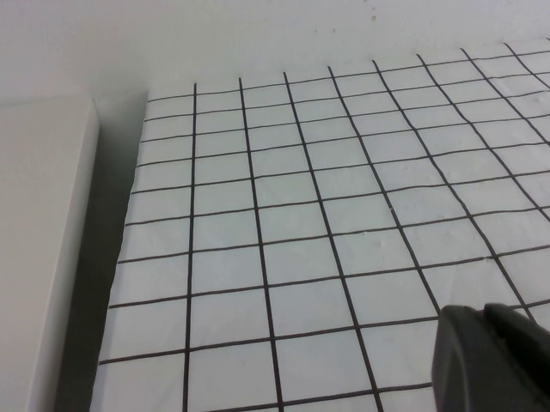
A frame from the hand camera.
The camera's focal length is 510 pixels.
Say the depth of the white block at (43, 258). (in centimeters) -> 37.3 cm
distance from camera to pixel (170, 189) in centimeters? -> 42.3 cm
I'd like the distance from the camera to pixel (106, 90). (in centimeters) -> 55.7 cm
